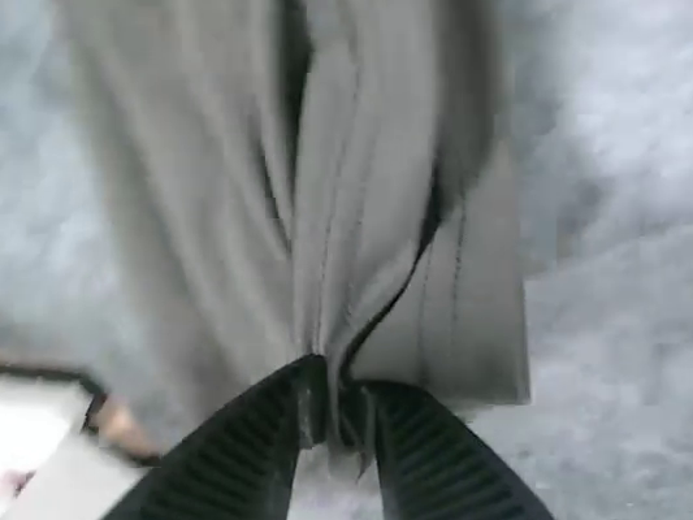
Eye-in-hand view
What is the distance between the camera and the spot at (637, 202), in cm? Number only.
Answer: 16.6
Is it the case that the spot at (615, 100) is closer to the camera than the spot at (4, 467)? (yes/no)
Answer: Yes
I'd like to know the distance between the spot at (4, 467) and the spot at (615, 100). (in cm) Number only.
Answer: 26.9
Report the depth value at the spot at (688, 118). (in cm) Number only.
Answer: 15.3
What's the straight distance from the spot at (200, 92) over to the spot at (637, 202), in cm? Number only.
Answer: 12.5
